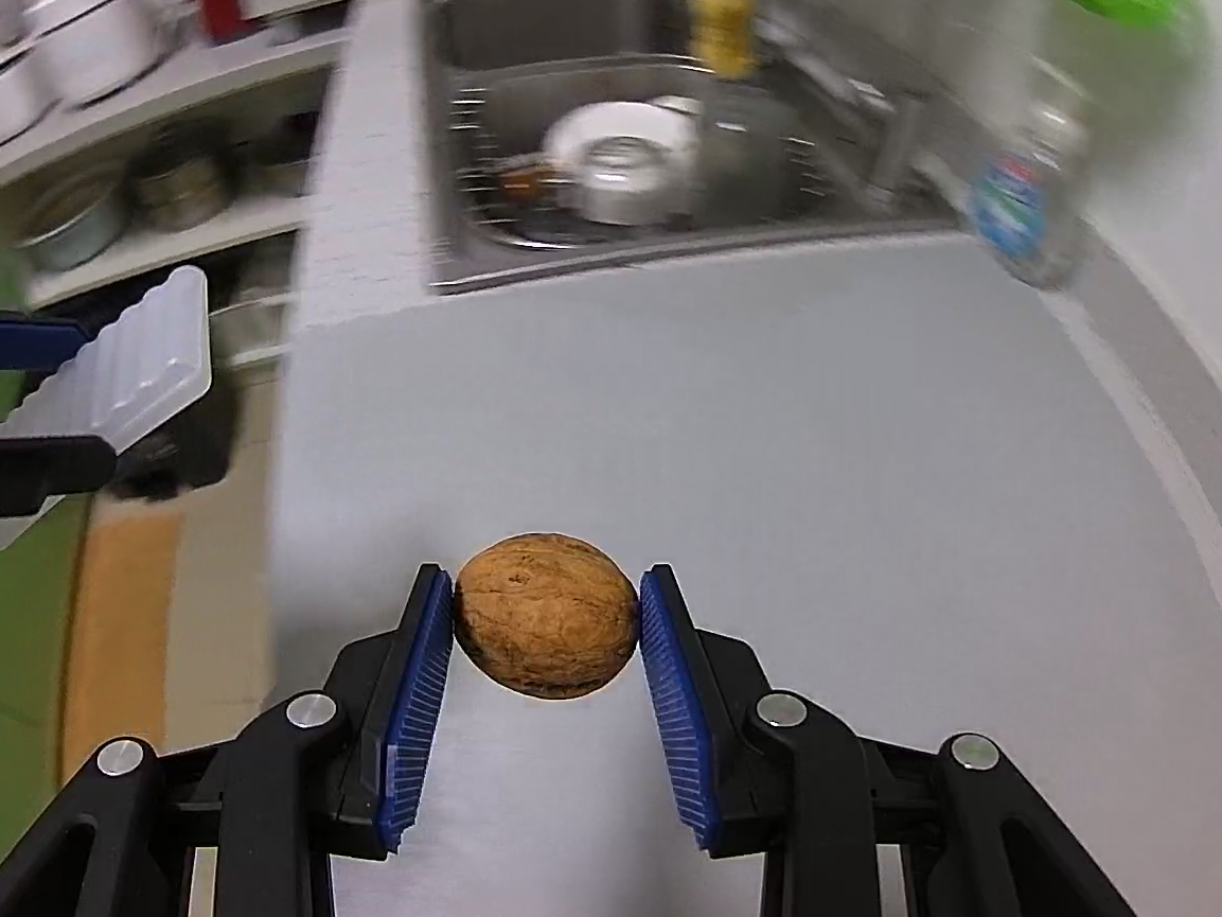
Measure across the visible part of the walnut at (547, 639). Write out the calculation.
Actual span ≈ 3.1 cm
Edges: (543, 534), (550, 701)
Span in the image = √((550 - 543)² + (701 - 534)²) = 167 px
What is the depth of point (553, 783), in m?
0.220
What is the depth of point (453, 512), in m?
0.294
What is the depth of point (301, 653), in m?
0.256
